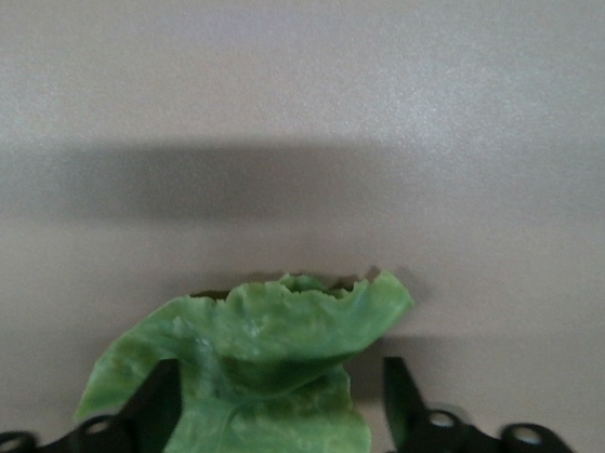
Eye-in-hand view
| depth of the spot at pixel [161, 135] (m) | 0.156 |
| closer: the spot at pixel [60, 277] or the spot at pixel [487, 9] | spot at pixel [487, 9] |
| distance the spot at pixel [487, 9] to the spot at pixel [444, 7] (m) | 0.015 |
